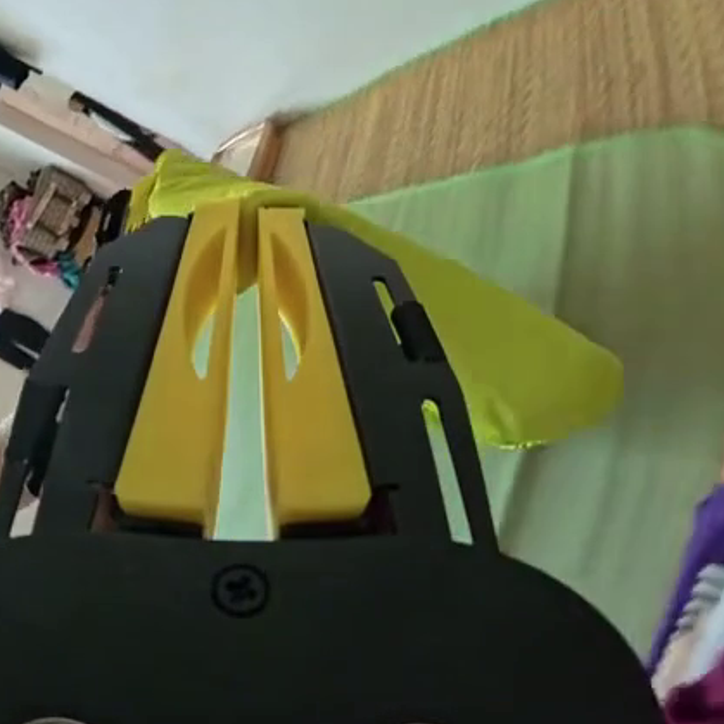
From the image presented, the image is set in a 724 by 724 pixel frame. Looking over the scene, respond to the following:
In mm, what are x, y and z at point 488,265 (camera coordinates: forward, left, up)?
(671, -179, 127)

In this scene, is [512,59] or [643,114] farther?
[512,59]

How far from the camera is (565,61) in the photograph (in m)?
0.618

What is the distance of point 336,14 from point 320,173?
38.1 cm

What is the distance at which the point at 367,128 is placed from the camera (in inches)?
38.45

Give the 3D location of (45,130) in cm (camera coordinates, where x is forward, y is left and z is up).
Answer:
(205.8, 173.4, 121.8)

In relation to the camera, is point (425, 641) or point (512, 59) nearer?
point (425, 641)

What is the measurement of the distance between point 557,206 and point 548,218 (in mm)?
19

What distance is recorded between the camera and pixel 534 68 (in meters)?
0.663

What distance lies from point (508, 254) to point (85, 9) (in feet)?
3.723

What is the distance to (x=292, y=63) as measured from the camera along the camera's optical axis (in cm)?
95.1

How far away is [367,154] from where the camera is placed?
3.146 feet

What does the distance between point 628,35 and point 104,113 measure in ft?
5.498

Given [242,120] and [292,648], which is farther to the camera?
[242,120]

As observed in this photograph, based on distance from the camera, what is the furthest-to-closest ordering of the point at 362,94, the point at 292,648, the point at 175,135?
the point at 175,135 → the point at 362,94 → the point at 292,648

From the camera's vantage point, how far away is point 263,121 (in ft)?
4.103

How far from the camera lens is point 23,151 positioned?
2271mm

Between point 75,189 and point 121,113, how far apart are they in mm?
1393

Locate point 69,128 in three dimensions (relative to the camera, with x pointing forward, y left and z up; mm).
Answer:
(1979, 1500, 1160)

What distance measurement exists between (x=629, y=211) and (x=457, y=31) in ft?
1.665

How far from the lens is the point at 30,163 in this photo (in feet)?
8.046

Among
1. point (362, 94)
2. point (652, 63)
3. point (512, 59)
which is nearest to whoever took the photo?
point (652, 63)

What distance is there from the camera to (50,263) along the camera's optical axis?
2573 millimetres
